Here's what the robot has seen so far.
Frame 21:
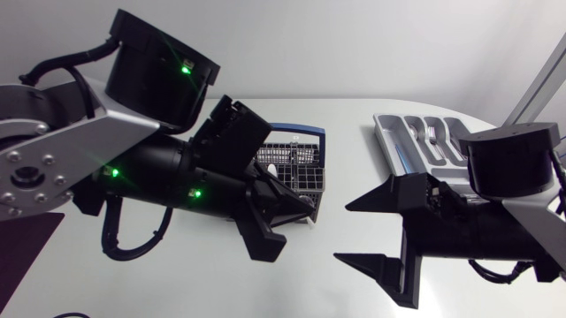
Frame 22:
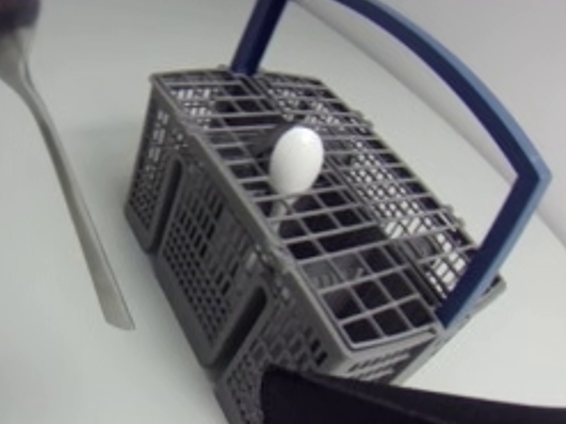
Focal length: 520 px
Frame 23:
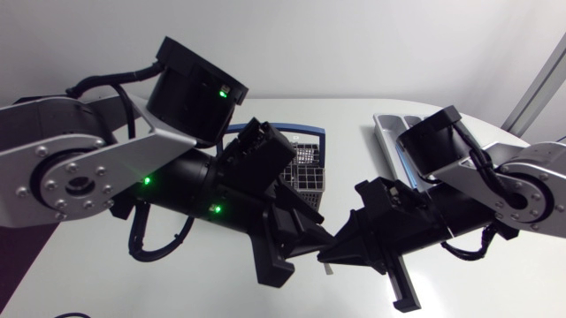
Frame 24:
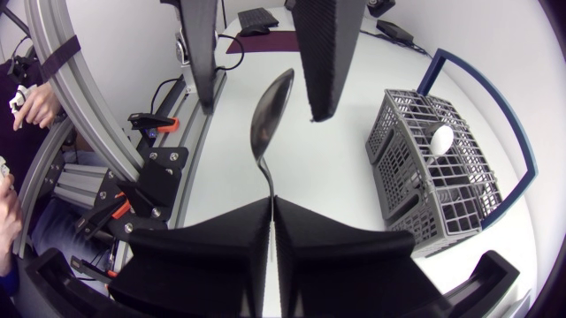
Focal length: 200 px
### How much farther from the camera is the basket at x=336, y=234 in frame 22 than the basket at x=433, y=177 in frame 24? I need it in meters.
0.110 meters

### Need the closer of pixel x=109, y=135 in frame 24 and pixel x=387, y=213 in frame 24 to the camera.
pixel x=109, y=135 in frame 24

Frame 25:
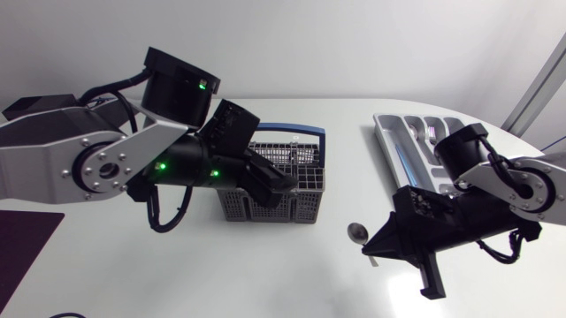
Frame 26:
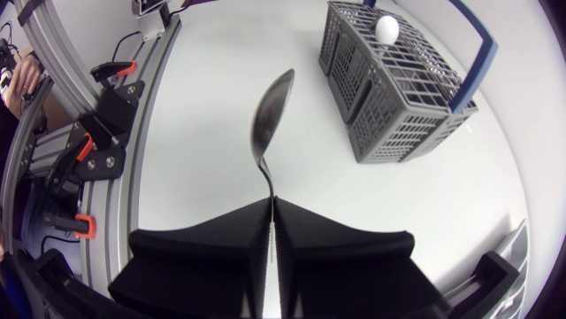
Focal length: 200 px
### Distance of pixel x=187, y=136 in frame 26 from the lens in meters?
about 0.255 meters

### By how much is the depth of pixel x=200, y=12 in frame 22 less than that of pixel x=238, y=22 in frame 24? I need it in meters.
0.129 meters

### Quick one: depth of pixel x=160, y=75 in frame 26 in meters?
about 0.309 meters

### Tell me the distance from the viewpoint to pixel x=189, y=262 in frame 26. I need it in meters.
about 0.035 meters

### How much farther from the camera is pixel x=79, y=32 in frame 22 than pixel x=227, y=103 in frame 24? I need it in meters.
0.171 meters

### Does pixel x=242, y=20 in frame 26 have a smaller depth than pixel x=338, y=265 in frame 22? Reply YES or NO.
NO

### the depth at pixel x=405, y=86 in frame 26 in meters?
about 0.149 meters

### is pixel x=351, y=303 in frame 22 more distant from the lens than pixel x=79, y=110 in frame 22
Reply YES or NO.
NO

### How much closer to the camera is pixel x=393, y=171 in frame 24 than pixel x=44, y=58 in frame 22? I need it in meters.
0.291 meters

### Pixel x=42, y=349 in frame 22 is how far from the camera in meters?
about 0.275 meters

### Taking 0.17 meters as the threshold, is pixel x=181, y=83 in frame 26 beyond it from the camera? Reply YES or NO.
YES

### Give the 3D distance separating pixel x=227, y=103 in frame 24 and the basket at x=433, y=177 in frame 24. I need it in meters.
about 0.396 meters

